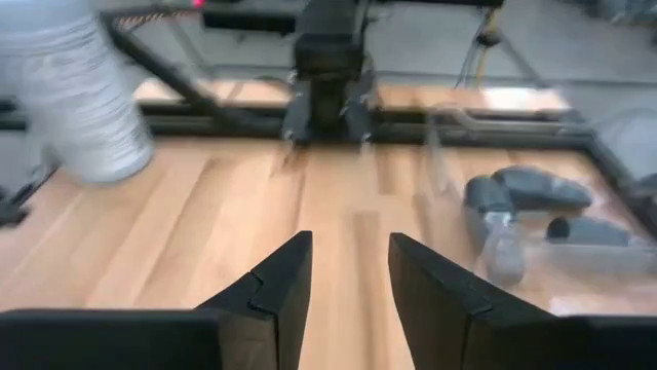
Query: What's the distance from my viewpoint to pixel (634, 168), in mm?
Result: Roughly 397 mm from the viewpoint.
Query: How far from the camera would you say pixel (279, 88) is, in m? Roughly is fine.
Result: Maybe 0.59 m.
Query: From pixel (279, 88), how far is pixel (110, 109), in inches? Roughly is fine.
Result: Straight line: 11 in.
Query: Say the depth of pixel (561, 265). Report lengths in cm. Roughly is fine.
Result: It's about 32 cm away.
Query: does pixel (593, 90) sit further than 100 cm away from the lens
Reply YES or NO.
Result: YES
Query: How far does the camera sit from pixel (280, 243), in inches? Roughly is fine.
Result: Looks like 14 in.
